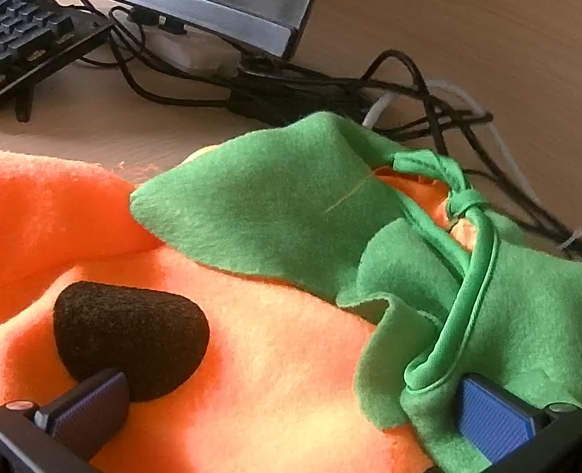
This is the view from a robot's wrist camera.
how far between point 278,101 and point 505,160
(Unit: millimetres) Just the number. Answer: 188
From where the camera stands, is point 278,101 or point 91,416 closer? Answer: point 91,416
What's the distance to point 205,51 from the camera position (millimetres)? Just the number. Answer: 412
